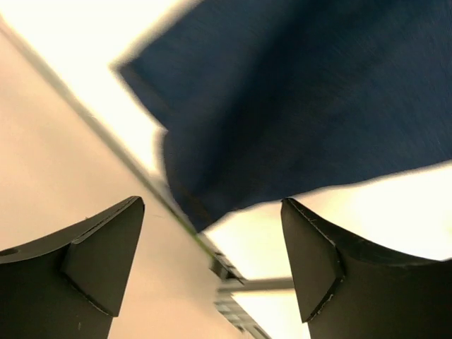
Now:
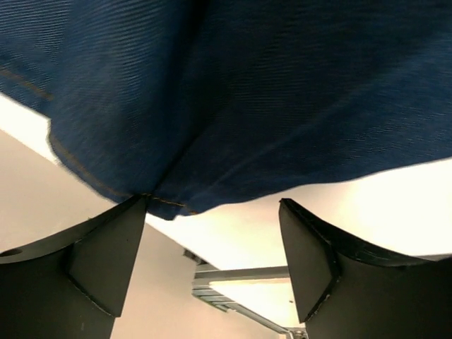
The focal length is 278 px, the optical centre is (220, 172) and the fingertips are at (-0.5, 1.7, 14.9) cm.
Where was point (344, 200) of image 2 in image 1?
[348, 208]
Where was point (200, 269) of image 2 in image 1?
[223, 284]
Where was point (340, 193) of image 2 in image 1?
[345, 202]
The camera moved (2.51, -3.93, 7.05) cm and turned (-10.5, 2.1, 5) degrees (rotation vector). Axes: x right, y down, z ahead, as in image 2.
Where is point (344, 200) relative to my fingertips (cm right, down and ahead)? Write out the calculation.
Same point in image 1: (348, 208)
Lens distortion: small
Corrected for the turn = (348, 208) rotated by (10.5, -2.1, -5) degrees = (336, 146)
Parallax in y = 146 - 200 = -54 px
Pixels from centre = 146 - 172 = -26 px
Depth = (focal length * move down - pixels from centre * move ahead) / parallax = (278 * (-3.93) - (-26) * 7.05) / (-54) = (-1092.54 - (-183.3)) / (-54) = -909.24 / (-54) = 16.8 cm
Right of the camera = (x - centre x) * depth / focal length = (344 - 220) * 16.8 / 278 = 7.5 cm
Down from the camera = (y - centre y) * depth / focal length = (200 - 172) * 16.8 / 278 = 1.7 cm
Offset = (right, down, depth) - fingertips = (7.5, 1.7, 16.8) - (-0.5, 1.7, 14.9) = (8.0, 0.0, 1.9) cm
Would the fingertips close on that exact spot? no
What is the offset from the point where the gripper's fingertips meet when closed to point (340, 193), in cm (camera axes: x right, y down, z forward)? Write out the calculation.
Same point in image 1: (345, 202)
Lens distortion: small
Corrected for the turn = (345, 202) rotated by (10.5, -2.1, -5) degrees = (333, 140)
Parallax in y = 140 - 193 = -53 px
Pixels from centre = 140 - 172 = -32 px
Depth = (focal length * move down - pixels from centre * move ahead) / parallax = (278 * (-3.93) - (-32) * 7.05) / (-53) = (-1092.54 - (-225.6)) / (-53) = -866.94 / (-53) = 16.4 cm
Right of the camera = (x - centre x) * depth / focal length = (340 - 220) * 16.4 / 278 = 7.1 cm
Down from the camera = (y - centre y) * depth / focal length = (193 - 172) * 16.4 / 278 = 1.2 cm
Offset = (right, down, depth) - fingertips = (7.1, 1.2, 16.4) - (-0.5, 1.7, 14.9) = (7.6, -0.5, 1.5) cm
Would the fingertips close on that exact spot? no
